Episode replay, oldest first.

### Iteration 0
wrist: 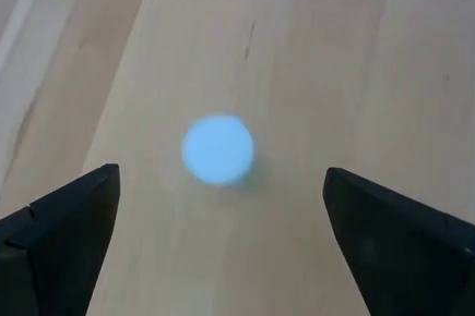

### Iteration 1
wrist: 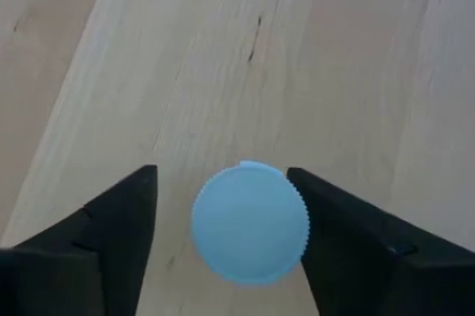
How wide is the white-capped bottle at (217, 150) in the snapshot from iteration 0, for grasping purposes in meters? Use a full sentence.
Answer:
A grasp on the white-capped bottle at (217, 150) in the snapshot from iteration 0 requires a jaw opening of about 0.028 meters.
